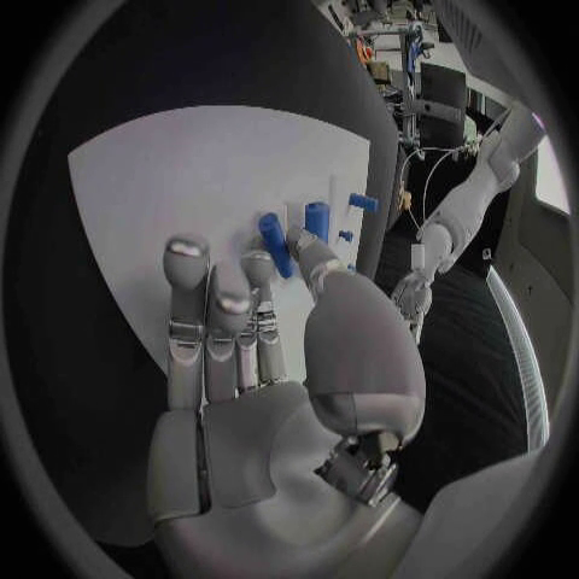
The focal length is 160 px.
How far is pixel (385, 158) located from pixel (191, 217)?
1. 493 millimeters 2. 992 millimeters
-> 1.
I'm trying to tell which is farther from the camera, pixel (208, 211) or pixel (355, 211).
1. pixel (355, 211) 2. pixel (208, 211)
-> 1.
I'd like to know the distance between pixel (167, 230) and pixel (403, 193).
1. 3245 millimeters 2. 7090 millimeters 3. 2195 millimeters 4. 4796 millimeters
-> 3.
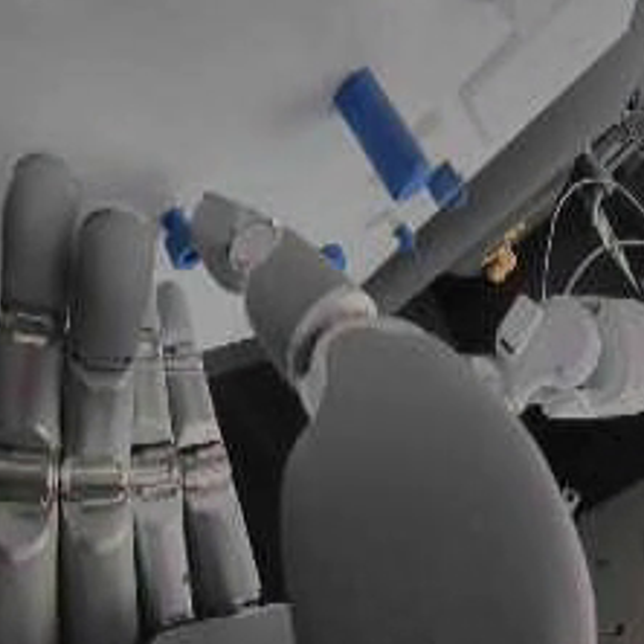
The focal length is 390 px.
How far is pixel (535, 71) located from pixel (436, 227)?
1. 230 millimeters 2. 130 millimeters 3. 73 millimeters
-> 1.
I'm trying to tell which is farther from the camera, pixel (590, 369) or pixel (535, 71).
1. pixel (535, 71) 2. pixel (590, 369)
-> 2.
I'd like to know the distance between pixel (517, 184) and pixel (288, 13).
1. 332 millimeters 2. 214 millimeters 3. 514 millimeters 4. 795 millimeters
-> 3.
